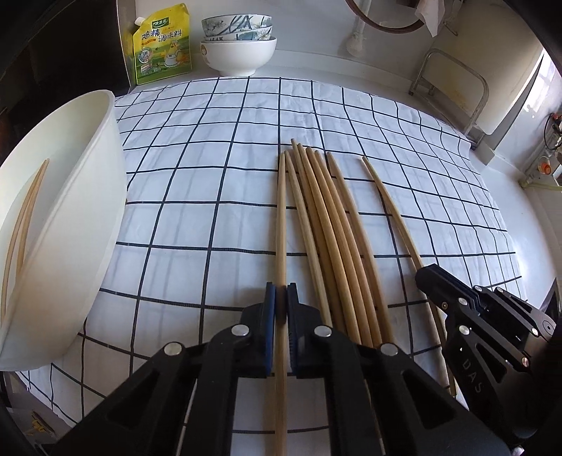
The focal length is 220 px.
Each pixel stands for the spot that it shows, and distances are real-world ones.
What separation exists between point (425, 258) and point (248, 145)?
0.19 meters

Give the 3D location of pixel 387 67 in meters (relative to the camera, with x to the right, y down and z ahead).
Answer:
(0.255, -0.403, 0.349)

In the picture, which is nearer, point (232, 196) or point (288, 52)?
point (232, 196)

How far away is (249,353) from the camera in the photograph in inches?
2.68

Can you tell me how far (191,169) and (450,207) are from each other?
10.90 inches

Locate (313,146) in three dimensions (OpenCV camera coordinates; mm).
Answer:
(32, -89, 201)

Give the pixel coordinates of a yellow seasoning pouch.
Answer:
[162, 46]

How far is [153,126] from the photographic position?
0.674ft

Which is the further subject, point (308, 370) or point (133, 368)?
point (133, 368)

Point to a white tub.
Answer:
[87,196]

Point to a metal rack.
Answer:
(453, 84)

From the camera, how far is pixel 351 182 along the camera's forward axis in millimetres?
184

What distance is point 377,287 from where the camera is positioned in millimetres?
132

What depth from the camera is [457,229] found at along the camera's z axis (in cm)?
17.5

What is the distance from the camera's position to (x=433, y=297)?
11.9 cm

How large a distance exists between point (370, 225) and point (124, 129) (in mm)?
307

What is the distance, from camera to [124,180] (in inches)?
5.33

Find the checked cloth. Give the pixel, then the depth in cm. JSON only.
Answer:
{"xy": [210, 175], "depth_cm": 16.9}

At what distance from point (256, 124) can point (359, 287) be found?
0.19 metres

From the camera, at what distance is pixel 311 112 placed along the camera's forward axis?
239 mm
